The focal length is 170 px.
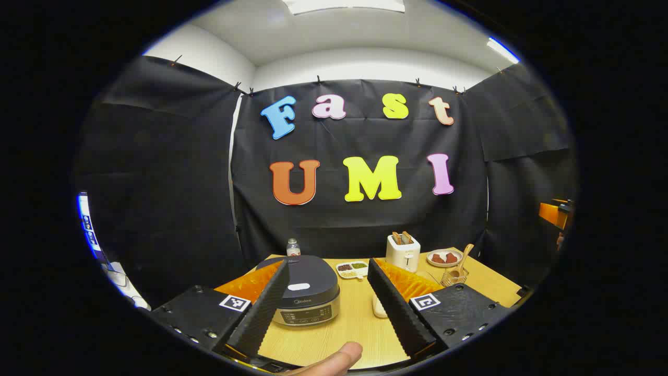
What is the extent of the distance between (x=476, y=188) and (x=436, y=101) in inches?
32.45

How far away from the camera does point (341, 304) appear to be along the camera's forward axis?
0.441 m

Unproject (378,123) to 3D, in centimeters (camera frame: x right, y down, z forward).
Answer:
(29.7, -50.7, 100.5)

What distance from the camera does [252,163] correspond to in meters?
1.028

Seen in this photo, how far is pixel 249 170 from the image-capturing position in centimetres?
102.1

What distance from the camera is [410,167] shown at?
3.218 ft

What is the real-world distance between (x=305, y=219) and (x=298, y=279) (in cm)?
66.1

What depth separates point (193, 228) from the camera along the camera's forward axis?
69.2 cm

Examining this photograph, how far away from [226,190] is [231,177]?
0.129 m

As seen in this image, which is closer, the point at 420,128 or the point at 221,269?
the point at 221,269

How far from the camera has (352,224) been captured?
97.7 cm

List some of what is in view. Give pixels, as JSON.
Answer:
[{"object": "light wooden table", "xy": [334, 334]}]

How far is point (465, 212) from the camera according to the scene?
0.900 m

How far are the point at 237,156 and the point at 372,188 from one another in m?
0.952

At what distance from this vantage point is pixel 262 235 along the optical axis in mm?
1020

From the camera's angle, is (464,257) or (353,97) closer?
(464,257)

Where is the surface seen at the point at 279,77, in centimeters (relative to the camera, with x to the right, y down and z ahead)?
(-48.4, -116.2, 111.6)
